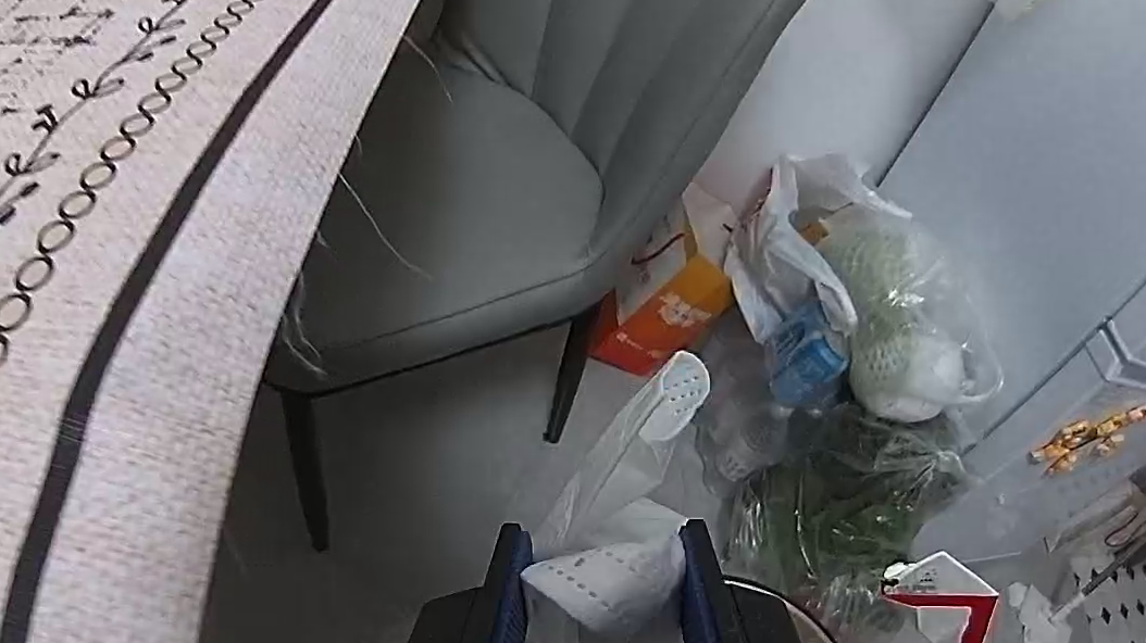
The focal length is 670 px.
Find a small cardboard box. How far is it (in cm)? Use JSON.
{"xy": [674, 288], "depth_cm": 98.0}
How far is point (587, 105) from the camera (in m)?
0.712
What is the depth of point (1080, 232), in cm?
64.9
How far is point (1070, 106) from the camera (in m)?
0.647
